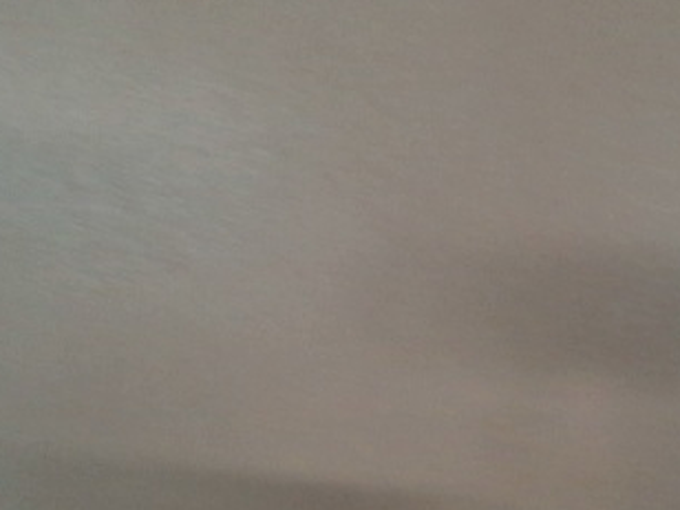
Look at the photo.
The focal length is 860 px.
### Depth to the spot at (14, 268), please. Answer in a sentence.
From the lens, the spot at (14, 268) is about 22.4 centimetres away.

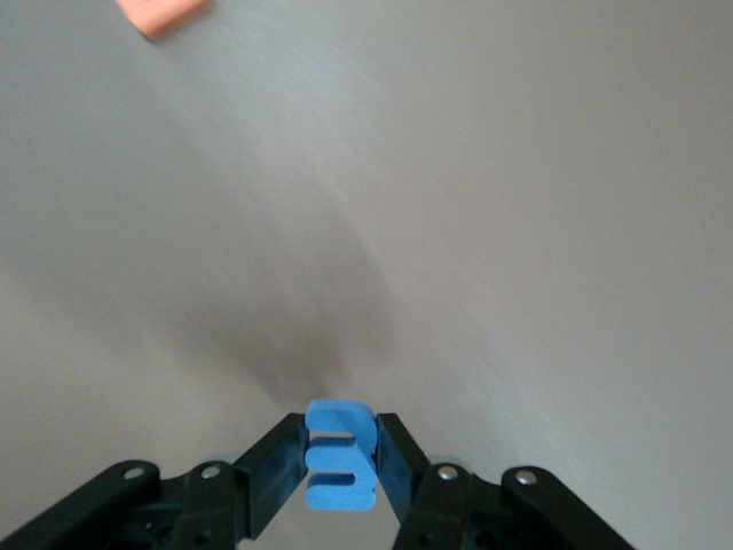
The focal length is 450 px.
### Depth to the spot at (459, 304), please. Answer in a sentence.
From the lens, the spot at (459, 304) is about 19.1 centimetres away.

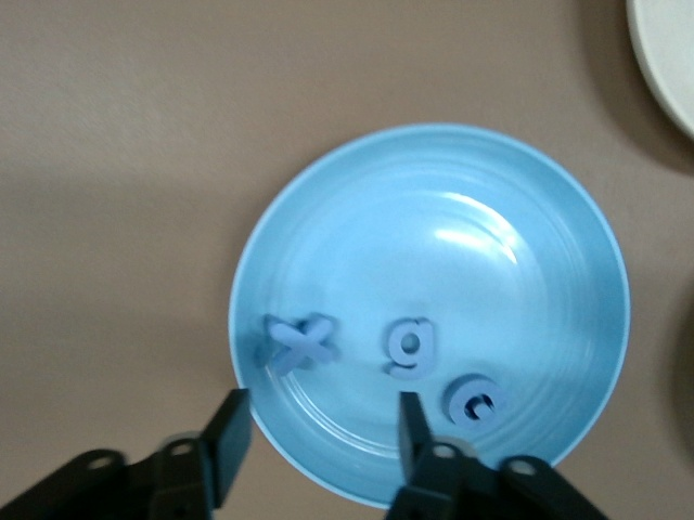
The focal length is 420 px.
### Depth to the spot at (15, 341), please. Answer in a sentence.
From the lens, the spot at (15, 341) is about 22.8 centimetres away.

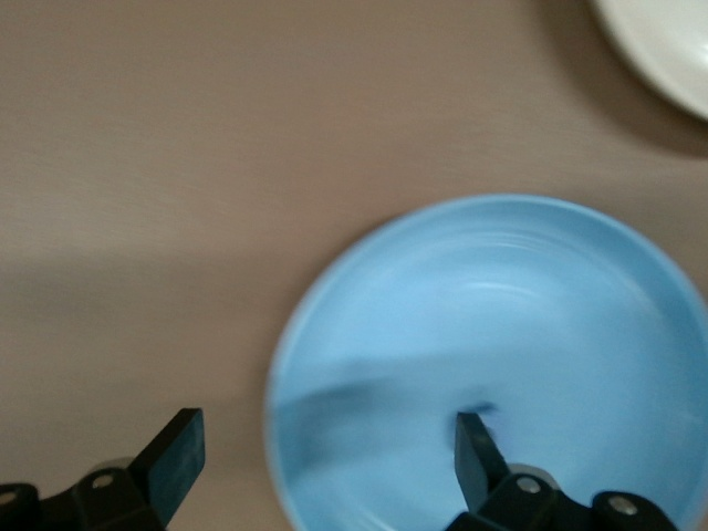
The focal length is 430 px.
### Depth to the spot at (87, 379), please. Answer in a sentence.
From the lens, the spot at (87, 379) is about 20.4 centimetres away.

